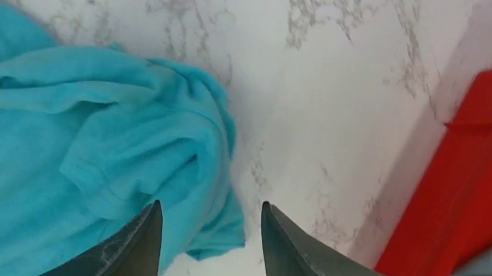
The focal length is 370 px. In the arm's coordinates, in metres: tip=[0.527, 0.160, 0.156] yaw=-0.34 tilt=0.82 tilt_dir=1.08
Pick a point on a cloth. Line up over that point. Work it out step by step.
Cloth: pixel (48, 140)
Going straight down, the gripper lands at: (191, 190)
Error right in the image ≈ -0.091 m
Error up in the image ≈ 0.032 m
Image right, in the arm's axes = (cos(yaw), sin(yaw)) = (cos(-0.34), sin(-0.34)) = (0.943, -0.333)
Image up, in the arm's axes = (-sin(yaw), cos(yaw)) = (0.333, 0.943)
Move = error right × image right + error up × image up = -0.091 × (0.943, -0.333) + 0.032 × (0.333, 0.943) = (-0.075, 0.060) m
New position = tip + move = (0.527, 0.160) + (-0.075, 0.060) = (0.452, 0.220) m
Length of the move = √((-0.075)² + 0.060²) = 0.096 m
Lined up to begin with (within 0.02 m)? 0.096 ≥ 0.02, so no
